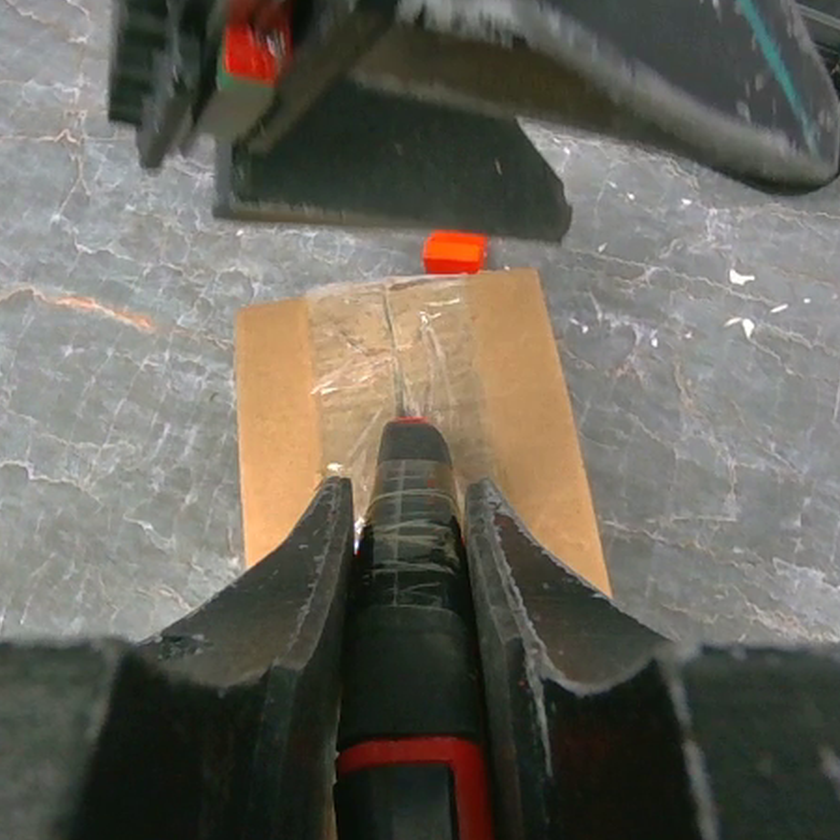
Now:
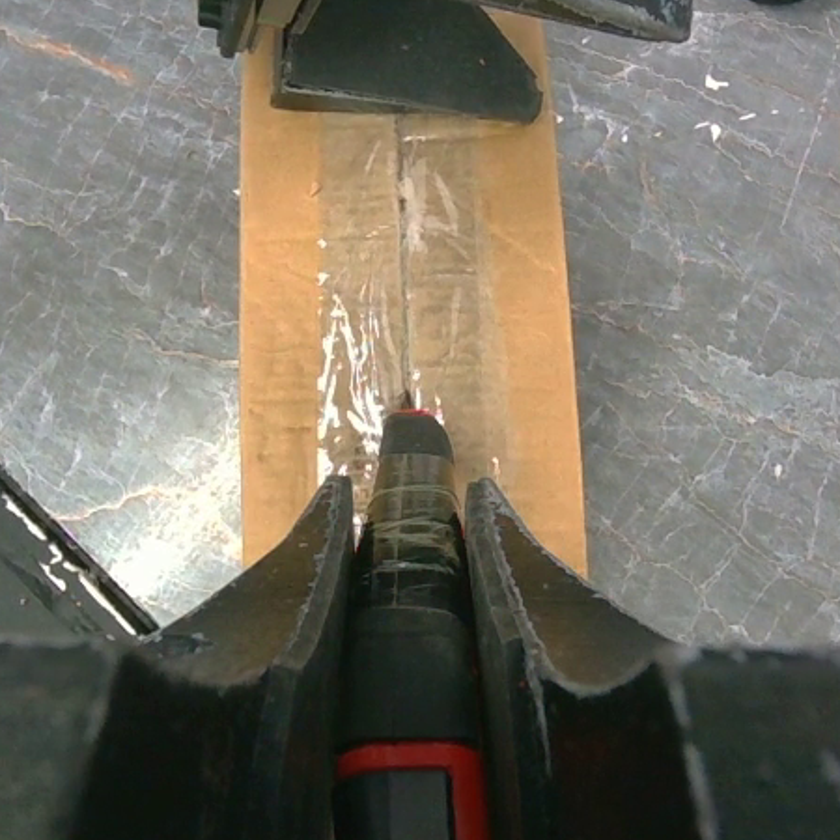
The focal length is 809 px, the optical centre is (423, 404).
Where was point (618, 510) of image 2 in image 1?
hidden
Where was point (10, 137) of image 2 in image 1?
[35, 393]
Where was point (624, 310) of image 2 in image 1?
[677, 526]
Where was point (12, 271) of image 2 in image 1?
[35, 532]
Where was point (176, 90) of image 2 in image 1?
[197, 333]
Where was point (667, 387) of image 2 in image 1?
[735, 609]
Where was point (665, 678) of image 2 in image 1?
on the gripper
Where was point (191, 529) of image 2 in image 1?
hidden
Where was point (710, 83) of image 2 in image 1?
[735, 278]
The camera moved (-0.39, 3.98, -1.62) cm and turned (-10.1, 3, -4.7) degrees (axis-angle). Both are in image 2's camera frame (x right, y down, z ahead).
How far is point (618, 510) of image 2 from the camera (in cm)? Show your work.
Match in image 1: hidden, so can't triangulate
Estimated depth ~ 34.2 cm
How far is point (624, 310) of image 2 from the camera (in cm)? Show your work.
Match in image 1: (677, 526)
Lens distortion: small
With the camera's turn undone = (677, 526) rotated by (10.1, -3, 4.7) degrees = (623, 400)
Shift in y = 400 - 310 = 90 px
Pixels from centre = 400 - 404 = -4 px
Depth = (focal length * move down - pixels from centre * move ahead) / shift = (809 * 3.98 - (-4) * (-1.62)) / 90 = (3219.82 - 6.48) / 90 = 3213.34 / 90 = 35.7 cm
